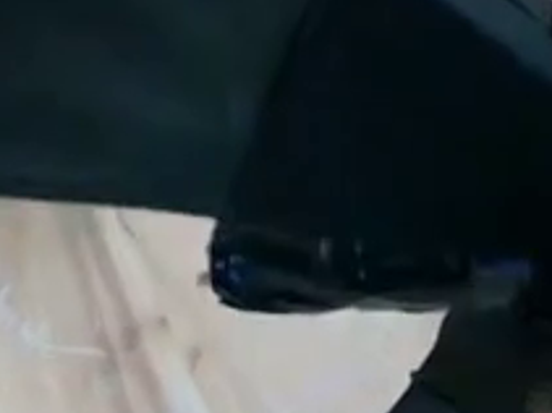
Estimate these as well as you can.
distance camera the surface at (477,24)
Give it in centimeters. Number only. 6.9
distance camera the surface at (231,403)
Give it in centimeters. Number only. 19.1
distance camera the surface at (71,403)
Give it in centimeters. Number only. 22.0
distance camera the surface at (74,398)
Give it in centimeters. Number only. 22.1
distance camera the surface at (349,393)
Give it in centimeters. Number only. 17.4
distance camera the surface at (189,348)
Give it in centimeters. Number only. 20.9
